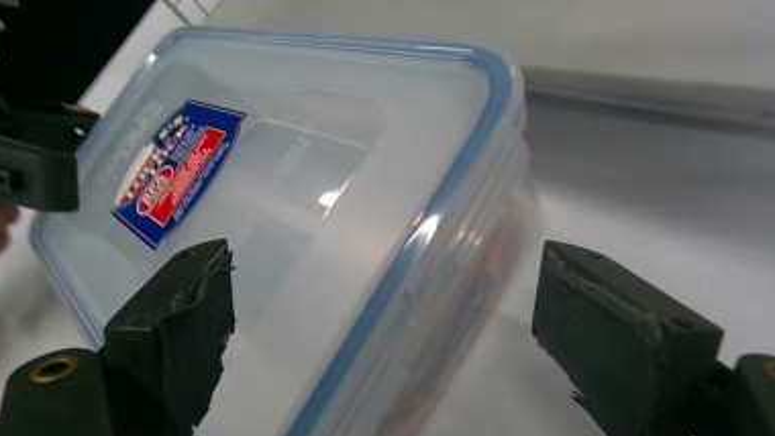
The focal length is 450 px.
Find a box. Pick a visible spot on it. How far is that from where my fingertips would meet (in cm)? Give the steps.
Where the fingertips would meet: pixel (381, 270), depth ~ 11.2 cm
Box: pixel (323, 147), depth ~ 11.8 cm
Ahead = object depth - fingertip depth = 11.8 - 11.2 = 0.6 cm
Right of the fingertips ~ -1.5 cm
Down from the fingertips ~ -3.2 cm
Straight-line distance = sqrt(ahead**2 + right**2 + down**2) = sqrt(0.6**2 + (-1.5)**2 + (-3.2)**2) = 3.6 cm
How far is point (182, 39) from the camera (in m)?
0.20
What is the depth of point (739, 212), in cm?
12.3
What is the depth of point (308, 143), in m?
0.12
